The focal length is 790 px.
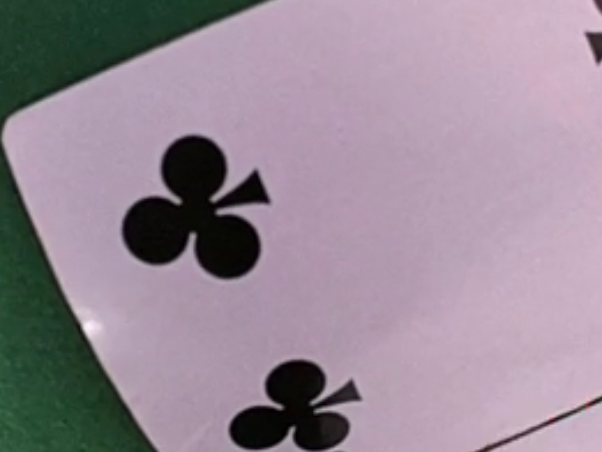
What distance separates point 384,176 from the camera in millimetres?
82

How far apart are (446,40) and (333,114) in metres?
0.014

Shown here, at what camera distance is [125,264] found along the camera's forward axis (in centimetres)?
8.2

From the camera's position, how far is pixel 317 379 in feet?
0.292

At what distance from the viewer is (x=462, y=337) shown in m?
0.089

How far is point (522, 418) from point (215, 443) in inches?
1.49

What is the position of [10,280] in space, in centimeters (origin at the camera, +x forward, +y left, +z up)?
(8.5, 3.3, -0.6)

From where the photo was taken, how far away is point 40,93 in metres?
0.079

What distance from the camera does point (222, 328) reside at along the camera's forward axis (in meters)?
0.086

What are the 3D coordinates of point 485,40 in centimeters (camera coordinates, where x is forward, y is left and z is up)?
(7.9, -1.9, 1.9)

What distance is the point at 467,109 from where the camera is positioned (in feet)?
0.265

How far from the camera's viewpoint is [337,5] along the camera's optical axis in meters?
0.078

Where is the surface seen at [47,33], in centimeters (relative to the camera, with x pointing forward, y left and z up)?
(7.7, 2.6, 2.0)

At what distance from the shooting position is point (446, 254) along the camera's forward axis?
0.085 meters

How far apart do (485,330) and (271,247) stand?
1.07 inches

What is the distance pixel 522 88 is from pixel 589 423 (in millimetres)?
45

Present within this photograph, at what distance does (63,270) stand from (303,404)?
31mm

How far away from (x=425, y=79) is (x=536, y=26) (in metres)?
0.013
